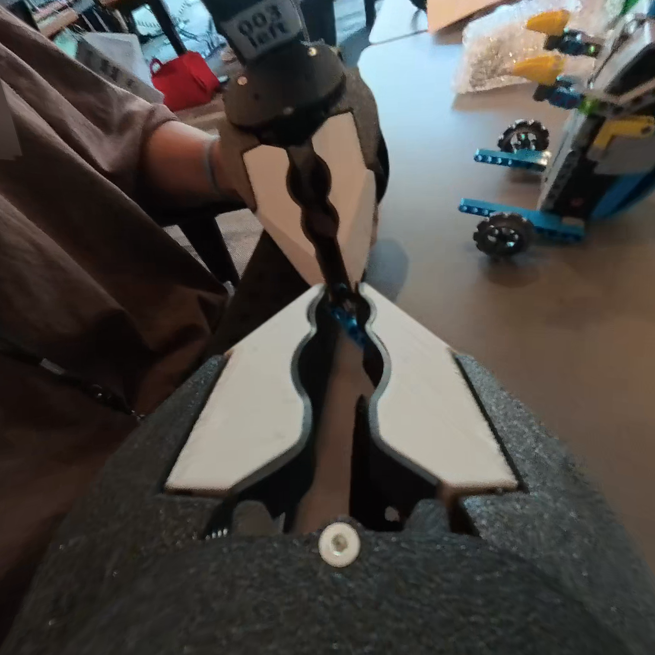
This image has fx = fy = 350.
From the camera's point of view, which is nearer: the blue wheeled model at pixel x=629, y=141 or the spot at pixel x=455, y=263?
the blue wheeled model at pixel x=629, y=141
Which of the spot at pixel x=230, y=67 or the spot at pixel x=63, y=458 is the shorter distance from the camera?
the spot at pixel x=63, y=458
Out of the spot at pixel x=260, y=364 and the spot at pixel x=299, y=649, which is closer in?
the spot at pixel x=299, y=649
